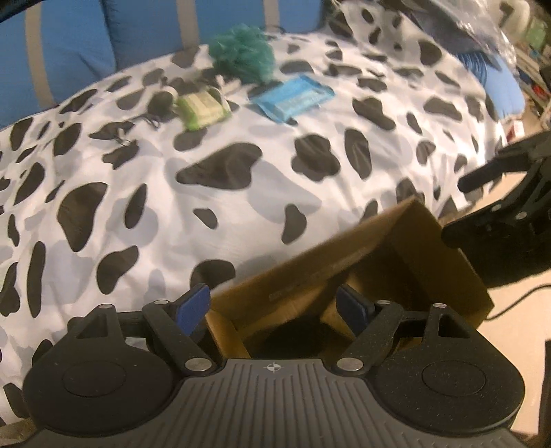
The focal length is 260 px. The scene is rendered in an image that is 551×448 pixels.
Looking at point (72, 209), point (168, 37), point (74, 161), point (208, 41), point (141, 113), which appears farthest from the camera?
point (208, 41)

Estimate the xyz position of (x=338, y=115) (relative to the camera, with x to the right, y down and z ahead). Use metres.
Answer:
(0.101, -0.178, 0.361)

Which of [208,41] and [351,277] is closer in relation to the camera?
[351,277]

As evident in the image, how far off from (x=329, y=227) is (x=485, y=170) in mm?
190

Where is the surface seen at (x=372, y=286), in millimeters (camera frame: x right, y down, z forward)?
(146, 83, 353)

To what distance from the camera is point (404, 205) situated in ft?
0.867

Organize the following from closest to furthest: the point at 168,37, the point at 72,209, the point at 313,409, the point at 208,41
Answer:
the point at 313,409
the point at 72,209
the point at 168,37
the point at 208,41

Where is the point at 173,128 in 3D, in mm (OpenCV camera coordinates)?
(-151, -153, 345)

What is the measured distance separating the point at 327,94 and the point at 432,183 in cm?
23.0

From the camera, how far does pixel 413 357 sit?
5.7 centimetres

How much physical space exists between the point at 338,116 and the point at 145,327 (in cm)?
38.0

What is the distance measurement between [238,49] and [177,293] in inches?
15.34

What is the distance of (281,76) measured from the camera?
0.430 metres

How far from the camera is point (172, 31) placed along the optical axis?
444 millimetres

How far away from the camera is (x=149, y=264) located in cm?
23.7

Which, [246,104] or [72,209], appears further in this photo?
[246,104]

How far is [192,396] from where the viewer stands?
1.89 inches

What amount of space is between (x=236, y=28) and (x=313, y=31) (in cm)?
39.1

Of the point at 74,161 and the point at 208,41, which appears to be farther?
the point at 208,41

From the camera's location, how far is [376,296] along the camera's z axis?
0.349 metres

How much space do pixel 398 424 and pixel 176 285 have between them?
238 mm

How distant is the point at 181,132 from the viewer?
339 millimetres

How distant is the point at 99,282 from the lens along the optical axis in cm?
22.0
